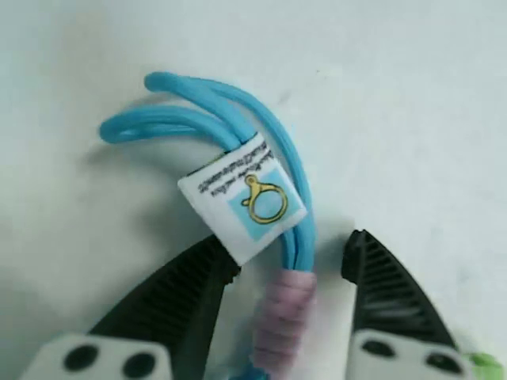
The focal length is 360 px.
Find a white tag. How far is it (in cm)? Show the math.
Pixel: (243, 194)
Edges: (219, 159), (273, 239)
Span in the image = sqrt((273 - 219)**2 + (239 - 159)**2) = 97 px
Actual span ~ 3.3 cm
Distance from the camera = focal length * actual span / span in the image = 360 * 3.3 / 97 = 12.2 cm
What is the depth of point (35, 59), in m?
0.15
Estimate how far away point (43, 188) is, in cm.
14.1
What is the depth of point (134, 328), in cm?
8.8
